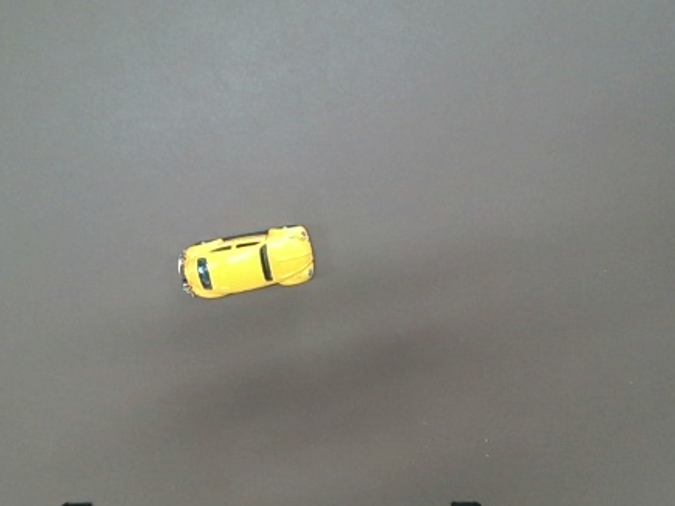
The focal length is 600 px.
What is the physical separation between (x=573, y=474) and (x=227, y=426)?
32.5 cm

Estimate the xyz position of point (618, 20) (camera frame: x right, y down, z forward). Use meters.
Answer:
(0.224, -0.185, 0.497)

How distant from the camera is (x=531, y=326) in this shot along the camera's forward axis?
1.746 feet

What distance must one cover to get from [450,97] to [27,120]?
339mm

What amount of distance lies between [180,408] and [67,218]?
189mm

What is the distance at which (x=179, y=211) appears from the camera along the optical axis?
1.615 feet

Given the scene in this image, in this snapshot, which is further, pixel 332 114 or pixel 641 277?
pixel 641 277

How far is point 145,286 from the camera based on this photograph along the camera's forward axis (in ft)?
1.639

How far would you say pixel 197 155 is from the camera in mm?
487

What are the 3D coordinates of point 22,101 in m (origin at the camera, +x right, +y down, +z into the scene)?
(-0.249, -0.119, 0.468)

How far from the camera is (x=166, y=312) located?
50.5 centimetres

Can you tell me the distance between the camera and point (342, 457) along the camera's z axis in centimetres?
53.8

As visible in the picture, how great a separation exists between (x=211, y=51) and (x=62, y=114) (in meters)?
0.128

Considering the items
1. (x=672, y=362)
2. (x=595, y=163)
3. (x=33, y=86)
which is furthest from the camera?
(x=672, y=362)

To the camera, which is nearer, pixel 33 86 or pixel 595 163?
pixel 33 86

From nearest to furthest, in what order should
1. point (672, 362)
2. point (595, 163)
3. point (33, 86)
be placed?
point (33, 86), point (595, 163), point (672, 362)

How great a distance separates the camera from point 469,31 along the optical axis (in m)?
0.489

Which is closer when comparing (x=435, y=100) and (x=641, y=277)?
(x=435, y=100)

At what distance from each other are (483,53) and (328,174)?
156 mm

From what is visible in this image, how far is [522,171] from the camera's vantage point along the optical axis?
510mm

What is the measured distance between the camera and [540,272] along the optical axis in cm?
52.5

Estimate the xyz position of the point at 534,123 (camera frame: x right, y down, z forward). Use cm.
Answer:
(16.1, -10.6, 50.4)

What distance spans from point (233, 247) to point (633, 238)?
1.119ft
